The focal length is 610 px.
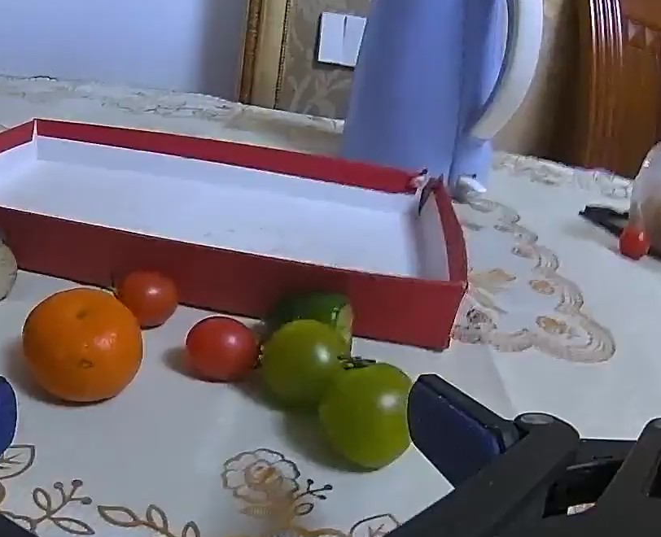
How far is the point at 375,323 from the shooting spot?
282mm

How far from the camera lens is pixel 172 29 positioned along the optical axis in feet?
3.46

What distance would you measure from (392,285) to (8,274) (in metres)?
0.18

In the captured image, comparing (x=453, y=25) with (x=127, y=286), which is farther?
(x=453, y=25)

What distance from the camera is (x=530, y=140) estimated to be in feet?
3.92

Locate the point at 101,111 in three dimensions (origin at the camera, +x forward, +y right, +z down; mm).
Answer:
(636, -255, -179)

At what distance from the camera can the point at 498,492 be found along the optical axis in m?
0.08

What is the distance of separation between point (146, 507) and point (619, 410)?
0.707 feet

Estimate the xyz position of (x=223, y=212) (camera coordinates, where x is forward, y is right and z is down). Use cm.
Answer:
(40.1, -7.1, -3.7)

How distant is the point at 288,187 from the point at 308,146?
193 millimetres

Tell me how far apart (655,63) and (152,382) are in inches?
48.41

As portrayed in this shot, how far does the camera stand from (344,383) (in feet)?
0.66

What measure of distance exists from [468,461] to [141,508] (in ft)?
0.35

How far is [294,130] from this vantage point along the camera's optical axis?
2.254 ft

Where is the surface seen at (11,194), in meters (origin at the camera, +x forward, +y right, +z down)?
(0.373, -0.216, -0.050)

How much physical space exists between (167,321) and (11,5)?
102.9 cm

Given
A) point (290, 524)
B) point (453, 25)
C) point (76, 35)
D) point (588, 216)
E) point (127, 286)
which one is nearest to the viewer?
point (290, 524)

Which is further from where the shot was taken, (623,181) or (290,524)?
(623,181)

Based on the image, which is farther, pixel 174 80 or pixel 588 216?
pixel 174 80

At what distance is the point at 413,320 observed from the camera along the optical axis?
0.923 ft

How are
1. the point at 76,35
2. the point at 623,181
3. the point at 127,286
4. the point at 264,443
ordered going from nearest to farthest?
the point at 264,443
the point at 127,286
the point at 623,181
the point at 76,35

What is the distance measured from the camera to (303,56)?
40.57 inches

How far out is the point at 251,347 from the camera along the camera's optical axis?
0.24 m
